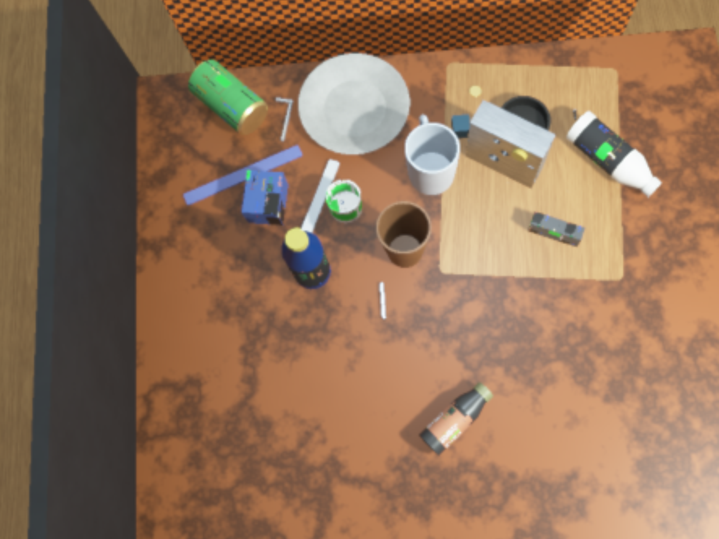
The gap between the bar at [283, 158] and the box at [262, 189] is 9 millimetres.
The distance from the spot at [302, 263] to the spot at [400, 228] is 183 millimetres.
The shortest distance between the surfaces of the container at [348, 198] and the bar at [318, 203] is 11 millimetres.
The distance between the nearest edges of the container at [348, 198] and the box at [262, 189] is 71 millimetres.
